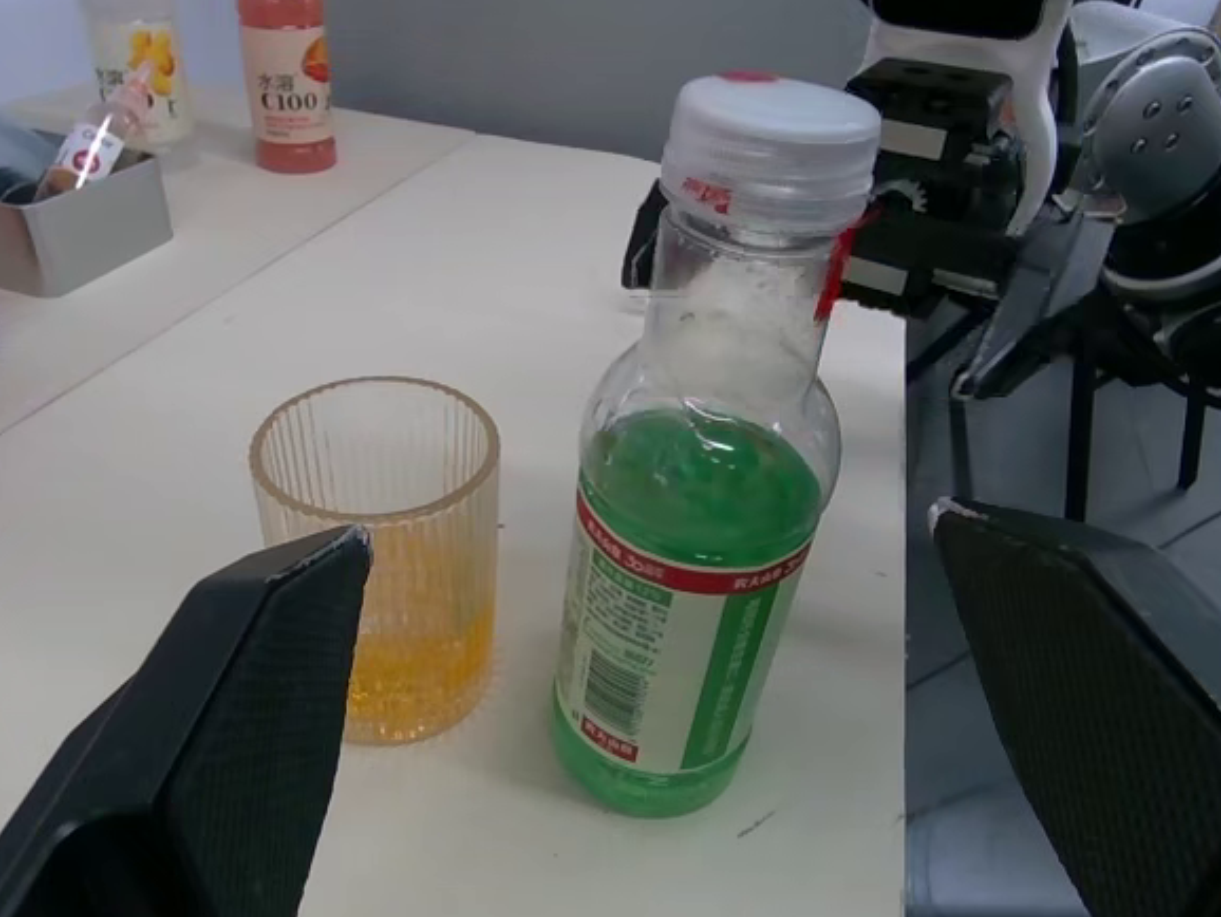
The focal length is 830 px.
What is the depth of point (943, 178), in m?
0.220
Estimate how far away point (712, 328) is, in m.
0.175
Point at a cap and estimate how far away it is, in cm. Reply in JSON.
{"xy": [767, 148], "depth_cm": 14.7}
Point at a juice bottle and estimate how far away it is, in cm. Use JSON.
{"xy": [127, 1], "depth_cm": 56.6}
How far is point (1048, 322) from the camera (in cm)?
19.5
